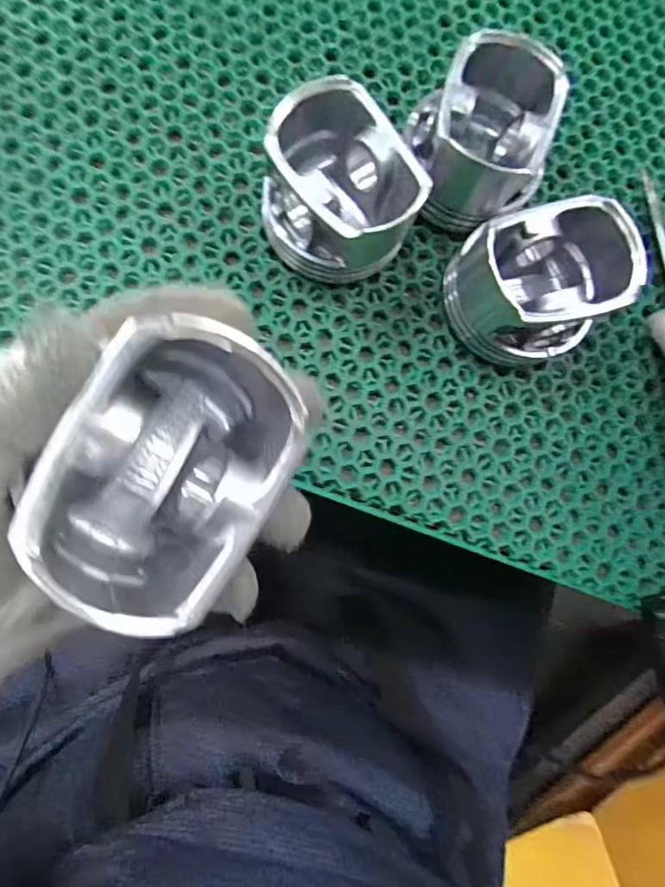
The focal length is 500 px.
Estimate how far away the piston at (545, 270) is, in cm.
24.9
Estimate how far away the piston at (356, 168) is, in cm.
24.5
